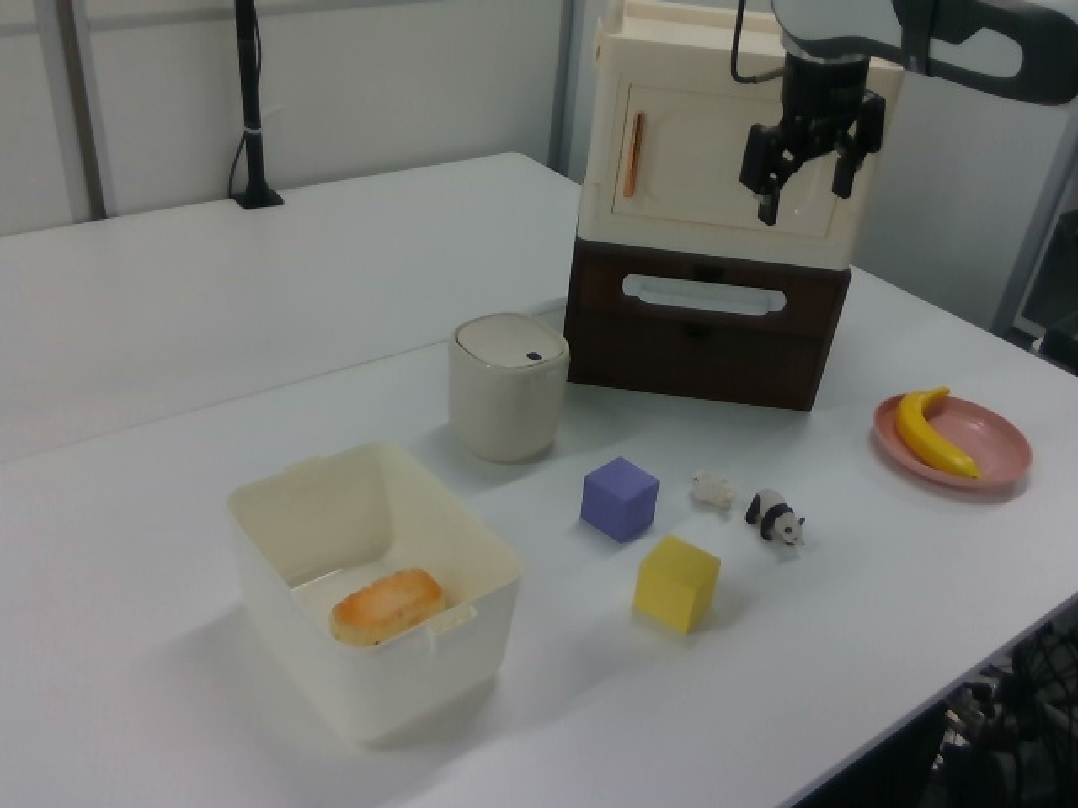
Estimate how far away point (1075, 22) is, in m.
0.622
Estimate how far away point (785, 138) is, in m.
0.963
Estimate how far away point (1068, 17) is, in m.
0.624
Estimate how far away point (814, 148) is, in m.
0.971
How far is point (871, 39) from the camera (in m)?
0.726
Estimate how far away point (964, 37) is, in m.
0.669
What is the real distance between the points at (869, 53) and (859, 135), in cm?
30.5
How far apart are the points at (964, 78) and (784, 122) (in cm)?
28.8
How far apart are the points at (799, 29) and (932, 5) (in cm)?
11.1
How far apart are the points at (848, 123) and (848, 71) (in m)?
0.081
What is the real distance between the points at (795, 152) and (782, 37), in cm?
10.9
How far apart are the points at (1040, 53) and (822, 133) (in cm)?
34.4
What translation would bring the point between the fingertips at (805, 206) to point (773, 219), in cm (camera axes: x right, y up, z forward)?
-3.8, -1.8, -2.6
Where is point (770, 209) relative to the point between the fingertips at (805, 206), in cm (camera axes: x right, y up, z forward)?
-4.3, -0.9, -3.1
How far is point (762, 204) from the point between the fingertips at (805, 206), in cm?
6.1
